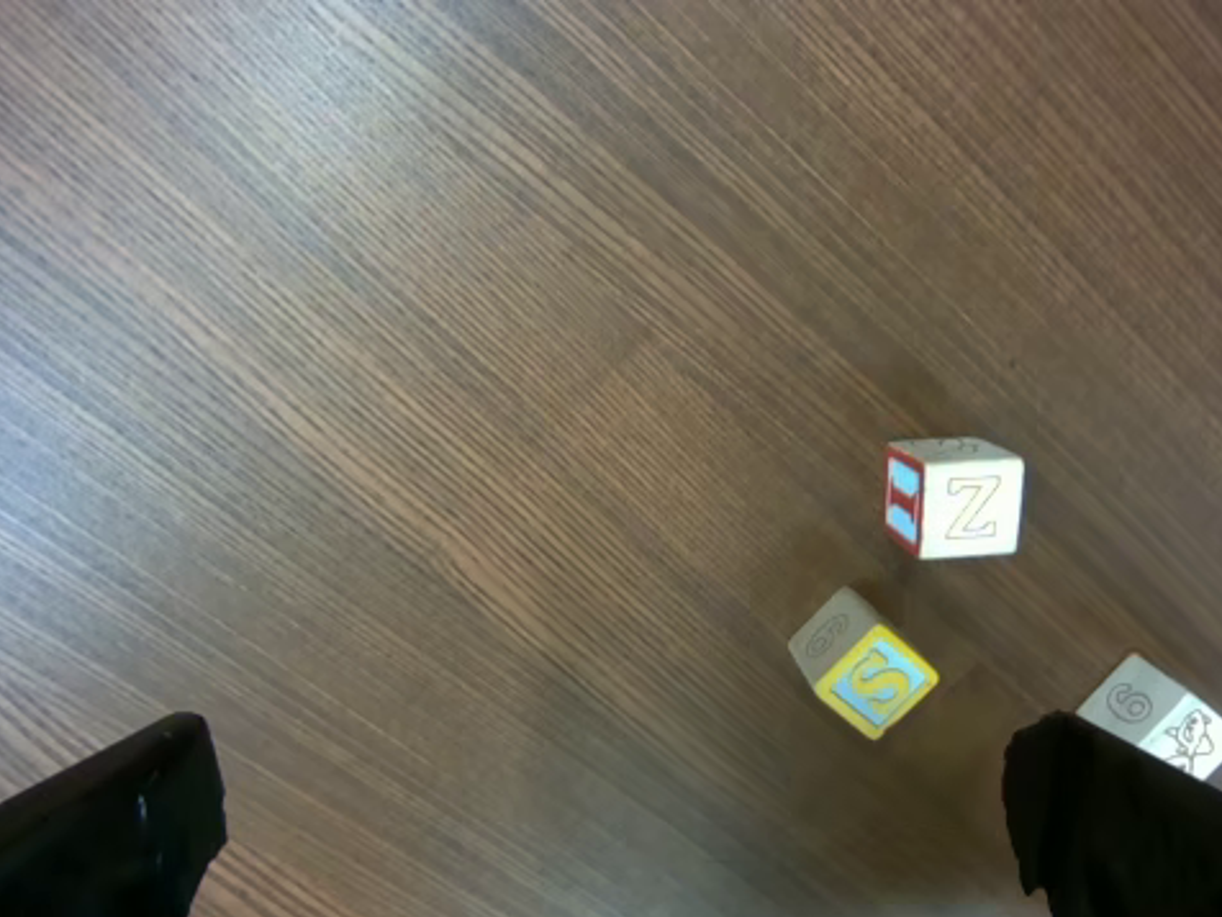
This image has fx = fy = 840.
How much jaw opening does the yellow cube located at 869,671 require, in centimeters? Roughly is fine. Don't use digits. Four centimetres
